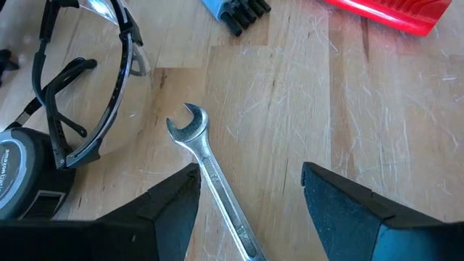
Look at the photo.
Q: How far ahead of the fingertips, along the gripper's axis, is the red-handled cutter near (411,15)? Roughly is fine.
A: I'd say 7 cm.
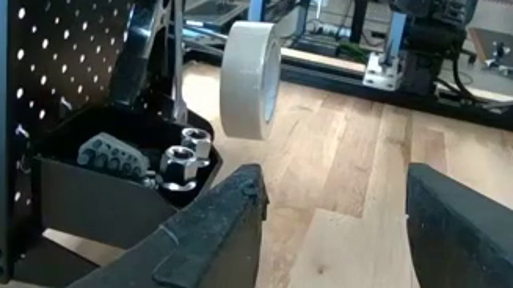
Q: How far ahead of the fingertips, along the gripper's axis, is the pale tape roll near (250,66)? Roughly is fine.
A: I'd say 33 cm.
